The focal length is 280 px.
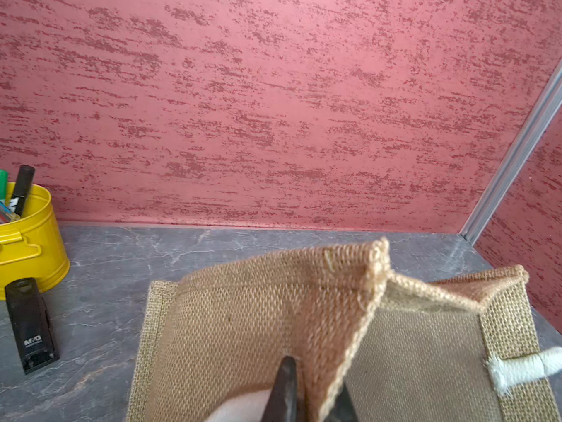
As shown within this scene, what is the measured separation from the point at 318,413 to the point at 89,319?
436 mm

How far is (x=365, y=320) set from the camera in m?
0.074

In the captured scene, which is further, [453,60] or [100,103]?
[453,60]

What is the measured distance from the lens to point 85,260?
480 millimetres

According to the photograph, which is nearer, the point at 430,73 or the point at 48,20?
the point at 48,20

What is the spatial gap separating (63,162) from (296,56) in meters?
0.428

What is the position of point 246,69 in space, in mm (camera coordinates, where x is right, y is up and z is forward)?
(-54, 218, 468)

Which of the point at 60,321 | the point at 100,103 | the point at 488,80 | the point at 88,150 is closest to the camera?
the point at 60,321

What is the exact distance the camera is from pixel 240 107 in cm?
49.9

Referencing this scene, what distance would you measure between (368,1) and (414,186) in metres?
0.389

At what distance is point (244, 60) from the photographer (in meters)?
0.460

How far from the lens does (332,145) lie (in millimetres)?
564

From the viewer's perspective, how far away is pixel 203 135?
517 mm

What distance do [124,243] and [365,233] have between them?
50.8 cm

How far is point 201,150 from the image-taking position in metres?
0.532

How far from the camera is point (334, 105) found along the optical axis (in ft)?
1.709

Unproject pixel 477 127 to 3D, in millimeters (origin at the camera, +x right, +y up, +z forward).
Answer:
(454, 180, 603)

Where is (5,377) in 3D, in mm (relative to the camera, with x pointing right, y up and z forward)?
(-298, -170, 335)

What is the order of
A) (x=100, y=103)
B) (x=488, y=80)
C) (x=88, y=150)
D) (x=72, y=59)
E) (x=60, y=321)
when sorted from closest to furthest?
(x=60, y=321) < (x=72, y=59) < (x=100, y=103) < (x=88, y=150) < (x=488, y=80)

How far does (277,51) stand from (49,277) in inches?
18.05

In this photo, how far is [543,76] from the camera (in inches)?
22.30

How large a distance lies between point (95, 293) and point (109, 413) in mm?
170
